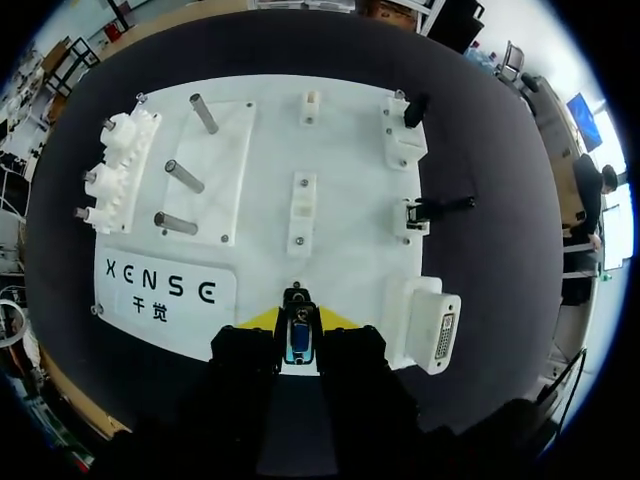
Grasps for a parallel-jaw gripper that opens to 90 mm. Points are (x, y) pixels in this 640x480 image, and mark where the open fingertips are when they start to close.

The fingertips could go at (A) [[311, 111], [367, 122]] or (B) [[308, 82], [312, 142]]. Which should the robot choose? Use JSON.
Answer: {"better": "B", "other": "finger_hits_object"}

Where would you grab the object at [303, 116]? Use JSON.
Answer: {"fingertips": [[286, 109], [332, 111]]}

